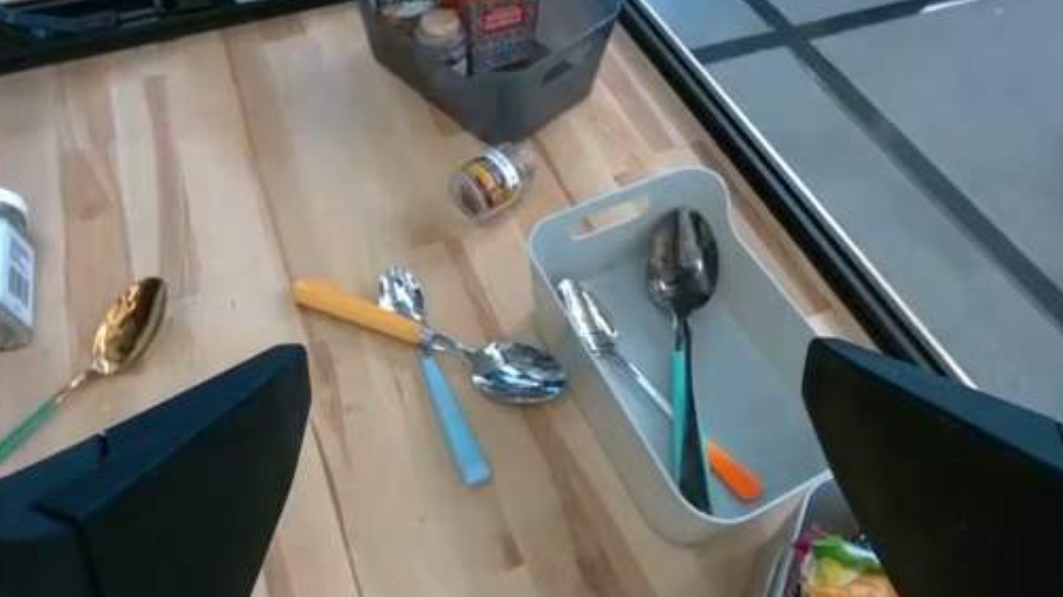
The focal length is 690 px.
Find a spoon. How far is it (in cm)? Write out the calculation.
Position in the image: (515, 371)
Edges: (316, 311), (563, 388)
Span in the image = √((563 − 316)² + (388 − 311)²) = 259 px
Physical span ≈ 17.0 cm
Distance from the camera = focal length × physical span / span in the image = 690 × 17.0 / 259 = 45.3 cm
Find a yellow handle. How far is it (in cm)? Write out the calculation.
Position in the image: (316, 295)
Edges: (292, 286), (420, 330)
Span in the image = √((420 − 292)² + (330 − 286)²) = 135 px
Physical span ≈ 9.1 cm
Distance from the camera = focal length × physical span / span in the image = 690 × 9.1 / 135 = 46.5 cm
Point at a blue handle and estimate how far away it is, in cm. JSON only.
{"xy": [466, 456], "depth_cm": 39.3}
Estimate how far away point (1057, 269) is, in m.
1.556
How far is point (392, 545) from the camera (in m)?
0.376
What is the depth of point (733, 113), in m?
0.568
